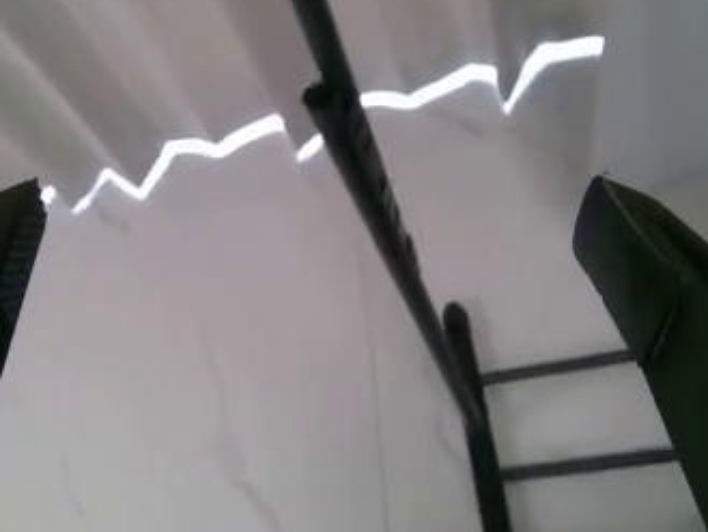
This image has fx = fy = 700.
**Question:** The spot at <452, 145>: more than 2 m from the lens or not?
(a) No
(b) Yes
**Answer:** a

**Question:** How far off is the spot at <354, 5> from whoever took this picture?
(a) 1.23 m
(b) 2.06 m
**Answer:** a

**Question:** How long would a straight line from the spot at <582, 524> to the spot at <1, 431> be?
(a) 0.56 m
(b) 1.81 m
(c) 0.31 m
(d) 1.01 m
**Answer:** d

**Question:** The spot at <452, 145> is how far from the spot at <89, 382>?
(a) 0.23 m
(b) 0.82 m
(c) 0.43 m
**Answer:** b

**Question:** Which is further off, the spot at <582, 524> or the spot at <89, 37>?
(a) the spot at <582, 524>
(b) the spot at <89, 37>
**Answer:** b

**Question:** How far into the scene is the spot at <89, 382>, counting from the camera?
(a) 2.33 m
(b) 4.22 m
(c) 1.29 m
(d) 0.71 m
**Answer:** c

